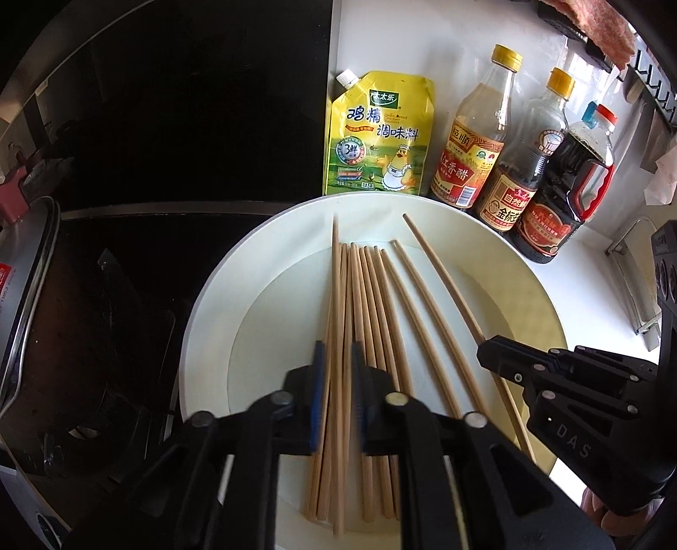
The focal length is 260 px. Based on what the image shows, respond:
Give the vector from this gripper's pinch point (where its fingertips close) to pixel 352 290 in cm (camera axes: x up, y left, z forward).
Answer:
(2.9, -1.3, 8.9)

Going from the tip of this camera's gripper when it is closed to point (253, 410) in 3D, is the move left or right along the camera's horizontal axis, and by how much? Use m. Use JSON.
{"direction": "left", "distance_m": 0.026}

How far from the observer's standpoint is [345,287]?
0.723 ft

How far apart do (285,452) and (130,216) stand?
1.366ft

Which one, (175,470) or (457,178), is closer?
(175,470)

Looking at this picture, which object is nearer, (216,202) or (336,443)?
(336,443)

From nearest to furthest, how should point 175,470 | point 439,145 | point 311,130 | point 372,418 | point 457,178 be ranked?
point 175,470
point 372,418
point 311,130
point 457,178
point 439,145

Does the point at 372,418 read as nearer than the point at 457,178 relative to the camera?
Yes

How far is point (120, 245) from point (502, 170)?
1.689 ft

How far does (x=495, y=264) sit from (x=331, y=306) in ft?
0.535

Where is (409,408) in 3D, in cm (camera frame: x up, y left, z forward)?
(-3.9, -2.3, 7.3)

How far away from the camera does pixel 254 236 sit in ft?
0.598

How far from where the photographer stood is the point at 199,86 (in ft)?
0.562

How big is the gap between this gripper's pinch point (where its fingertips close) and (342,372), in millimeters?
58

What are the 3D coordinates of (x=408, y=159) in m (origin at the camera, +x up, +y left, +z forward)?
(0.156, -0.089, 0.290)

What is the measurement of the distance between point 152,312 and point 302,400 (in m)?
0.227

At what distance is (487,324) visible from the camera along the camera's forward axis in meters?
0.220

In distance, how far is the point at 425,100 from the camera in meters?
0.241

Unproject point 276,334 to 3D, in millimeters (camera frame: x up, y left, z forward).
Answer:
(-41, 49, 200)

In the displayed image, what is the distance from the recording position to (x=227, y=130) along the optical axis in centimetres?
21.9

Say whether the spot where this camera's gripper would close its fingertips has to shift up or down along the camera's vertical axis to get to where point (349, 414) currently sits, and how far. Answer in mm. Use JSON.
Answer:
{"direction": "down", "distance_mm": 57}

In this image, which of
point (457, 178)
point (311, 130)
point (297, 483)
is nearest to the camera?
point (297, 483)

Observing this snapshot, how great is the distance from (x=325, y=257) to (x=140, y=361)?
20.1 cm

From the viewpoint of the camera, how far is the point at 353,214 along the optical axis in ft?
0.746

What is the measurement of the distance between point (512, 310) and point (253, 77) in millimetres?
333

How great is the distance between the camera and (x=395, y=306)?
22.2 cm

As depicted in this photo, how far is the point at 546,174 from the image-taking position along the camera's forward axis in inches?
9.22
